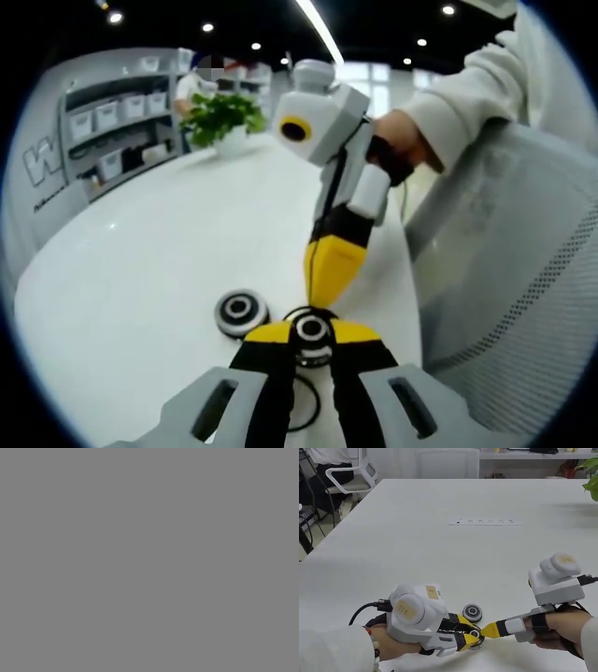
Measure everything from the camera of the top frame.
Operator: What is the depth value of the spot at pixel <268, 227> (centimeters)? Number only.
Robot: 27.0
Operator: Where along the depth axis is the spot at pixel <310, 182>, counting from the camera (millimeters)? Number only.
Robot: 420
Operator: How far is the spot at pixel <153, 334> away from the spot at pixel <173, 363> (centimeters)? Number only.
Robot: 4.0
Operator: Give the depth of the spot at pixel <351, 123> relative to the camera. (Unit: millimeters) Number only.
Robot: 131
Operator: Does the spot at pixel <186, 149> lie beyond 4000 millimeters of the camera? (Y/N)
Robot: N
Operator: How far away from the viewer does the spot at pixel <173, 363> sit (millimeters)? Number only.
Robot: 103
